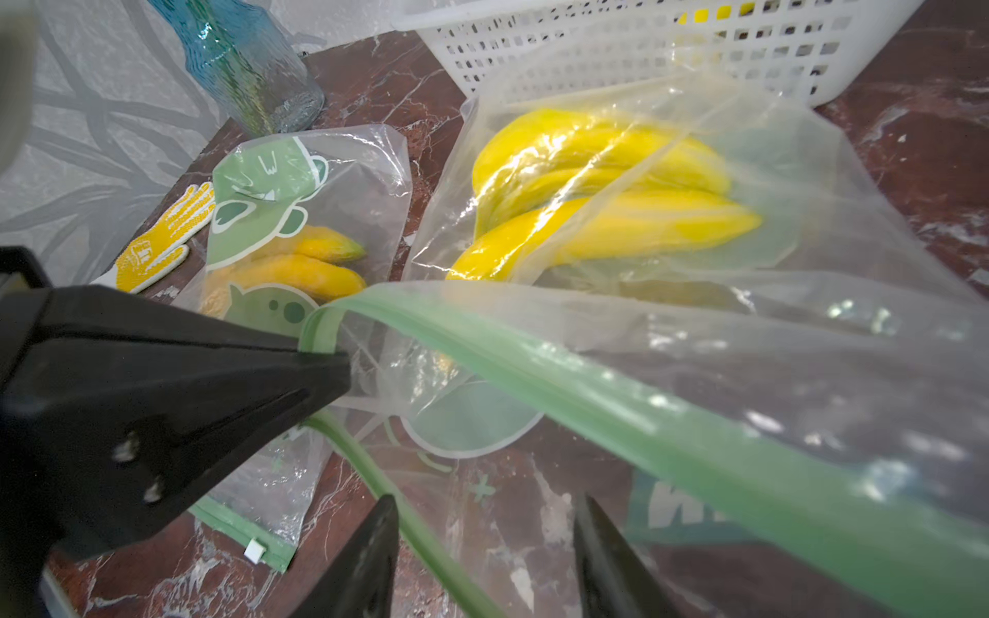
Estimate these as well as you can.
- The banana @ [551, 140] left of the hand?
= No.
- What horizontal direction, left or right, takes the white basket @ [808, 44] to the bag @ [314, 191] in this picture?
= left
- camera-relative depth of the bag @ [314, 191] versus the white basket @ [808, 44]: farther or closer?
= farther
- down or up in the image to keep the gripper away from the banana @ [551, 140]?
= down
- If the gripper moves 9 cm straight forward, do its fingertips undershoot the position level with the banana @ [551, 140]?
= Yes.
- On the screen, to get to the white basket @ [808, 44], which vertical direction does the bag @ [314, 191] need to take?
= up
